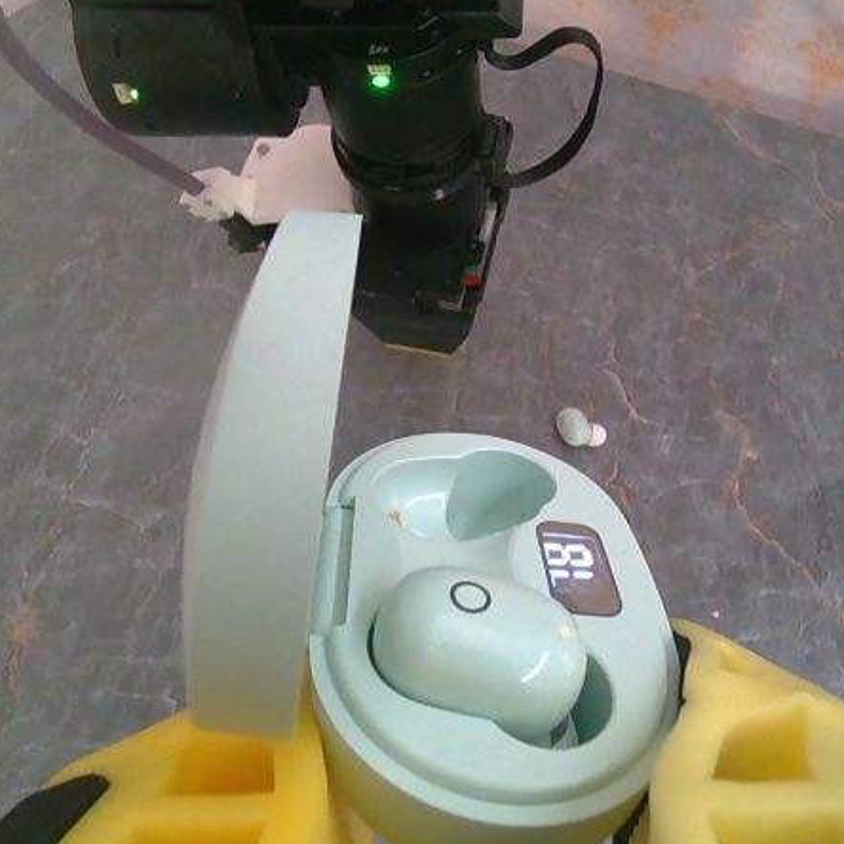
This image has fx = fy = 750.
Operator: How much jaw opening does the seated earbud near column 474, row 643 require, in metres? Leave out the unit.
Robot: 0.014
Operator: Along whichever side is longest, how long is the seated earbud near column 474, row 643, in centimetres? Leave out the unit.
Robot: 2.1
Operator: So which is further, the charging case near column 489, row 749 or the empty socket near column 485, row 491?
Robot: empty socket
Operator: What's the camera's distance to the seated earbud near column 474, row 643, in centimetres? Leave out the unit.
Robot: 6.9
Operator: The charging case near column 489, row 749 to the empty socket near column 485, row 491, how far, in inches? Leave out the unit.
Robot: 1.8
